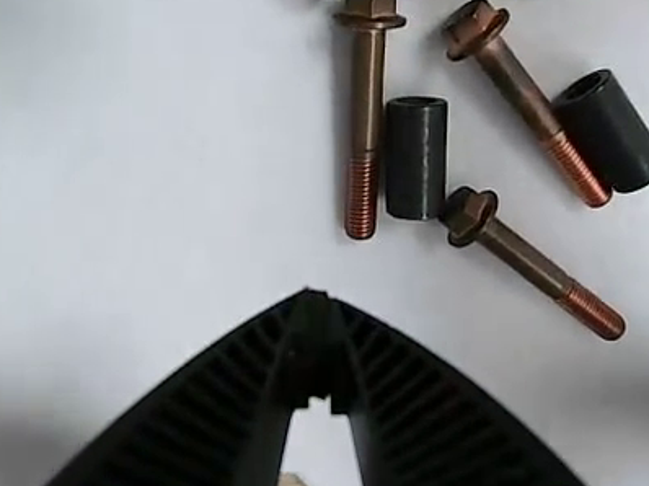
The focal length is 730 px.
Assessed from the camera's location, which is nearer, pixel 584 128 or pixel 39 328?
pixel 584 128

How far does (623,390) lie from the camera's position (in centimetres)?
25.2

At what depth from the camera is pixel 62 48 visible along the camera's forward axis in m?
0.21

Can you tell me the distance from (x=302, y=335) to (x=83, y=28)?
0.451 feet

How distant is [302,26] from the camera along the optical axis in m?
0.21

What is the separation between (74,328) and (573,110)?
0.17 meters

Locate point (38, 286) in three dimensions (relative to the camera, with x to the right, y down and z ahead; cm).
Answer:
(-8.9, 1.3, 23.8)

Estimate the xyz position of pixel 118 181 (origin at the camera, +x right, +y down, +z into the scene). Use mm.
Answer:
(-63, -19, 228)

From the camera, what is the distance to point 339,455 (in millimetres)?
259

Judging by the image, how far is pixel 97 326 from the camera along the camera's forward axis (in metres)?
0.24

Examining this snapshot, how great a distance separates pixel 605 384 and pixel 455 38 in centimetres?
13.1

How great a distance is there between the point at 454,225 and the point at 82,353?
0.13 meters

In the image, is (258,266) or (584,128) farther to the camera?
(258,266)

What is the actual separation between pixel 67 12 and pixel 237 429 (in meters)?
0.16

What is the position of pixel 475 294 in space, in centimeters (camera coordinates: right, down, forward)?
(4.9, 1.7, 24.0)

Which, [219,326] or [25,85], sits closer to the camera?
[25,85]

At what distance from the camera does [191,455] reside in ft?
0.30

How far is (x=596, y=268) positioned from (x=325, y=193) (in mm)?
92

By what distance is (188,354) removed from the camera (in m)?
0.25

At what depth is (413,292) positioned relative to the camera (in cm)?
24.0

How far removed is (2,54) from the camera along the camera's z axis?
0.21 metres
